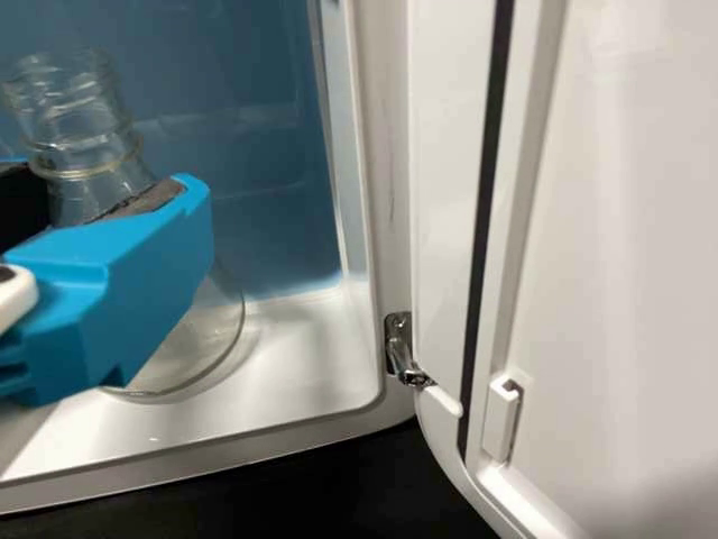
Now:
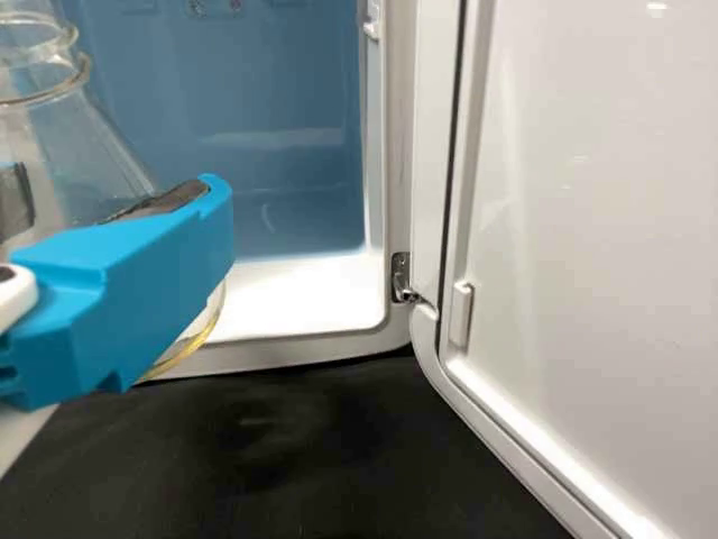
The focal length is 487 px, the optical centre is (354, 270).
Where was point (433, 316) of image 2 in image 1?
[454, 410]
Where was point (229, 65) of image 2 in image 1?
[132, 35]
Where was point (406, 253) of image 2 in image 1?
[406, 312]
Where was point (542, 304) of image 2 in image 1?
[666, 452]
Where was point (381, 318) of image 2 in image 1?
[375, 394]
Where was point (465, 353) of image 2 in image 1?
[505, 464]
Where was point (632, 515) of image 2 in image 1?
out of view
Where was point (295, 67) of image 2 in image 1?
[224, 32]
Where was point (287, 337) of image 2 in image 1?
[244, 433]
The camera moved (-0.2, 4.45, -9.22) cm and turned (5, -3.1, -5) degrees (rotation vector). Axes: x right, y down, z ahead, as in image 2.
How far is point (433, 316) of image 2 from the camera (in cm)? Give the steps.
Match in image 1: (454, 410)
Lens distortion: small
Corrected for the turn = (454, 410) rotated by (-5, 3.1, 5) degrees = (470, 469)
Disparity in y = 469 - 316 = 153 px
Pixels from centre = 469 - 270 = 199 px
Depth = (focal length × move down - pixels from centre × move ahead) / disparity = (487 × 4.45 - 199 × (-9.22)) / 153 = (2167.15 - (-1834.78)) / 153 = 4001.93 / 153 = 26.2 cm
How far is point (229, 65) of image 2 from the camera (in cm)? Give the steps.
Match in image 1: (132, 35)
Lens distortion: small
Corrected for the turn = (132, 35) rotated by (-5, 3.1, 5) degrees = (189, 74)
Disparity in x = 189 - 229 = -40 px
Pixels from centre = 189 - 354 = -165 px
Depth = (focal length × move right - pixels from centre × move ahead) / disparity = (487 × (-0.2) - (-165) × (-9.22)) / (-40) = (-97.4 - 1521.3) / (-40) = -1618.7 / (-40) = 40.5 cm
